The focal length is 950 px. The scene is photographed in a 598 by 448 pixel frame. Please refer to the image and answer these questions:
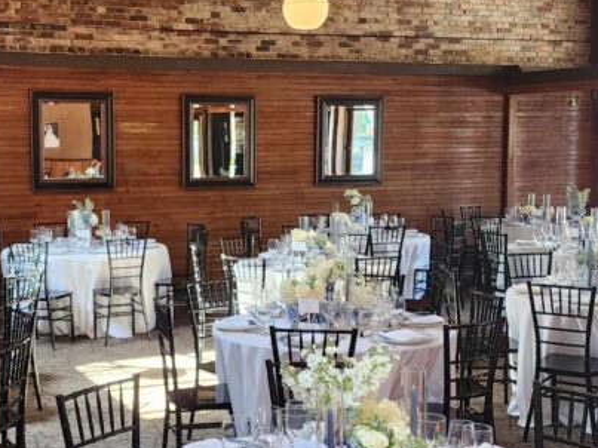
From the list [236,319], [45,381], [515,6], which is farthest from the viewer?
[515,6]

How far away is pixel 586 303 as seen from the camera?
668 cm

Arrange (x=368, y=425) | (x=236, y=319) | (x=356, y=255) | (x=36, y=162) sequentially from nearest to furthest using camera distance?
1. (x=368, y=425)
2. (x=236, y=319)
3. (x=356, y=255)
4. (x=36, y=162)

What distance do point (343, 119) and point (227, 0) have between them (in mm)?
2217

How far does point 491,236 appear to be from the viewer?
34.7ft

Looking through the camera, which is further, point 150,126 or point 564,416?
point 150,126

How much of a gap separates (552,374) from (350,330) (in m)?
1.85

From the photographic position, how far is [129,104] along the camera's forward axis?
1142 cm

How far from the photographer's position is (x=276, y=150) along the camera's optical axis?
40.6ft

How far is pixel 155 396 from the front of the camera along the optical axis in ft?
23.8

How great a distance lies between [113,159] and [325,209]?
3.01 meters

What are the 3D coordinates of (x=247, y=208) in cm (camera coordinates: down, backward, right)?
(-20, -1222, -68)

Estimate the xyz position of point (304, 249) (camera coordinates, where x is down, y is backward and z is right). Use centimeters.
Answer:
(23, -855, 4)

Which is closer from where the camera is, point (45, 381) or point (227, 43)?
point (45, 381)

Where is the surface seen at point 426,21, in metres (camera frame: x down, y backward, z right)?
(-2.74, -13.18, 1.71)

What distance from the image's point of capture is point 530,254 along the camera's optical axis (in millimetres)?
8698

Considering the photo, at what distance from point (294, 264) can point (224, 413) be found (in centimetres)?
245

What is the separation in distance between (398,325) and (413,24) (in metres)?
8.02

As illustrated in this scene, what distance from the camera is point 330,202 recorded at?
1277cm

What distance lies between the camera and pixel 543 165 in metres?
14.2

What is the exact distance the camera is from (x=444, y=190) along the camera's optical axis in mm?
13558

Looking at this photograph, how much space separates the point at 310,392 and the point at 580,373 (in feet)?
11.8

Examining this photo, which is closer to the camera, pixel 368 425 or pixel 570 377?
pixel 368 425
